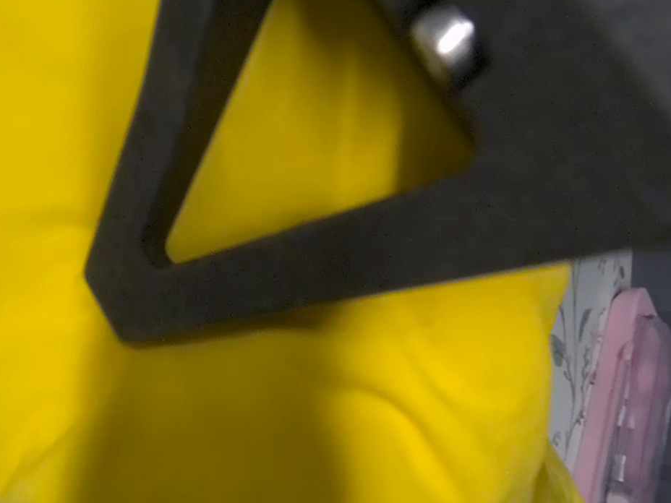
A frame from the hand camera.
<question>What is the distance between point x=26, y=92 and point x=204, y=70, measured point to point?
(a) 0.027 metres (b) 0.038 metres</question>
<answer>b</answer>
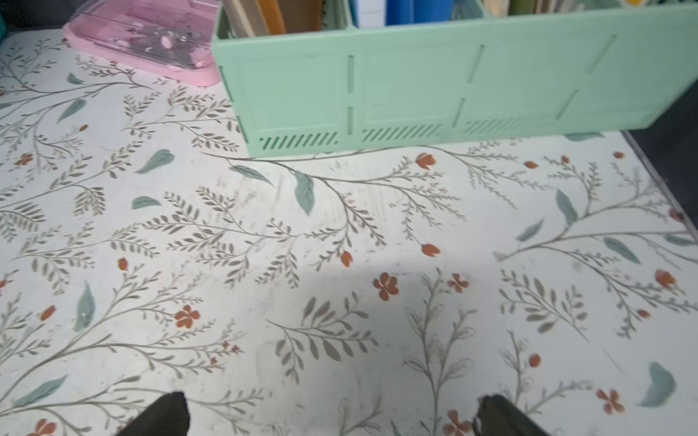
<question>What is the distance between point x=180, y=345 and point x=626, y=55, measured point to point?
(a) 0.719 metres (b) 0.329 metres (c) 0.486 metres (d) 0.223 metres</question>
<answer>b</answer>
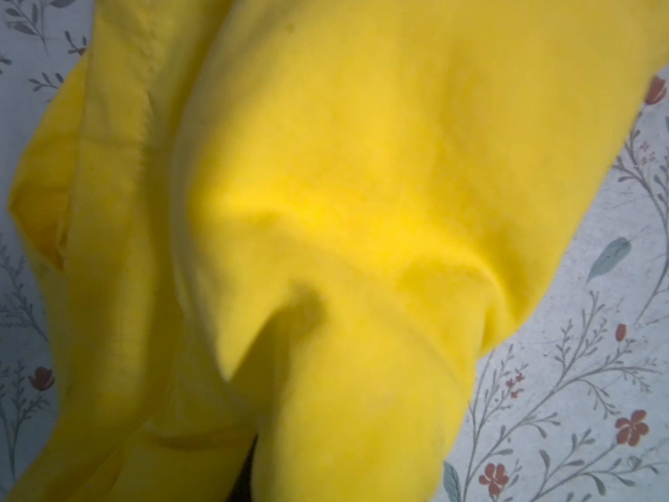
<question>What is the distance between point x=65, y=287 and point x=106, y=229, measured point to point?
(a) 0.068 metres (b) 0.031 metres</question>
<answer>b</answer>
